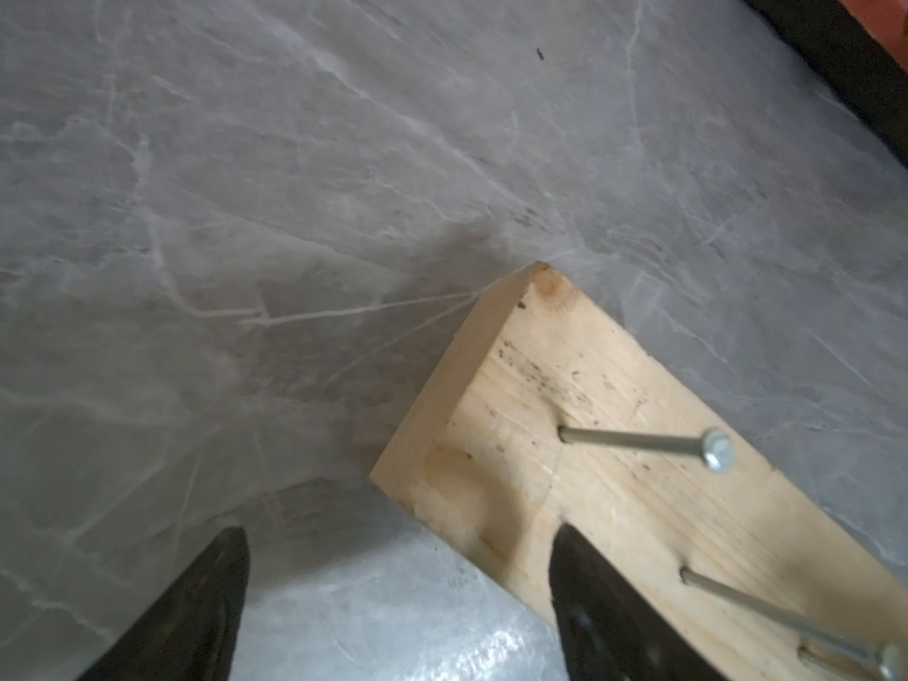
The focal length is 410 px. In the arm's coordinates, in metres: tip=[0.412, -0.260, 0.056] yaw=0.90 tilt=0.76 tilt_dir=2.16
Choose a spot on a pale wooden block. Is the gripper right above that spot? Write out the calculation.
Pale wooden block: pixel (607, 465)
Spot straight below the gripper: (362, 517)
Gap right in the image ≈ 0.063 m
Gap up in the image ≈ 0.017 m
Image right, in the arm's axes = (cos(yaw), sin(yaw)) = (cos(0.90), sin(0.90)) = (0.622, 0.783)
Image up, in the arm's axes = (-sin(yaw), cos(yaw)) = (-0.783, 0.622)
Move = gap right * image right + gap up * image up = 0.063 * (0.622, 0.783) + 0.017 * (-0.783, 0.622) = (0.026, 0.060) m
Goal = tip + move = (0.412, -0.260) + (0.026, 0.060) = (0.438, -0.200) m
Distance to move = sqrt(0.026^2 + 0.060^2) = 0.065 m
Lined up (within 0.02 m)? 0.065 >= 0.02, so no
